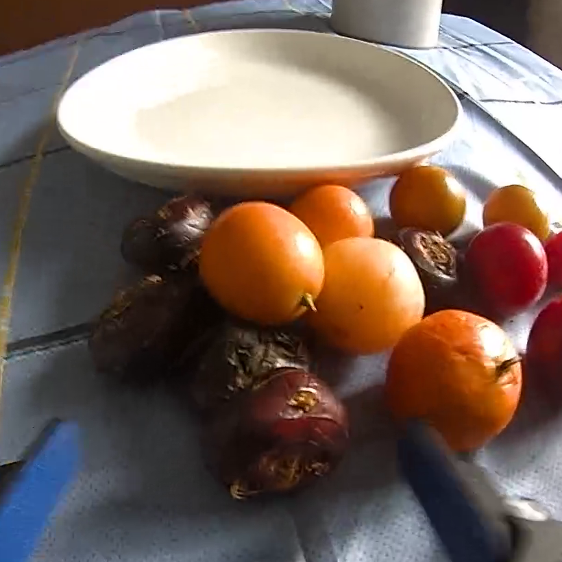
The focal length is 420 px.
Q1. Toward the dark wrinkled fruit seen at (282,434): must the orange seen at (454,369) shift left or right in the frame?
A1. left

Q2. Judging by the photo, is the orange seen at (454,369) more to the left or more to the right than the white plate seen at (225,112)?
A2. right

Q3. hey, quick one: if someone slid the white plate seen at (225,112) over to the dark wrinkled fruit seen at (282,434), would it be getting closer to the camera or farther from it?
A3. closer

Q4. What depth direction, closer to the camera or farther from it, takes the white plate seen at (225,112) to the orange seen at (454,369)?
A4. closer

Q5. In the image, going from the white plate seen at (225,112) to the dark wrinkled fruit seen at (282,434), is the direction up or down?
A5. down

Q6. Is the dark wrinkled fruit seen at (282,434) under 8 centimeters across?
A6. yes

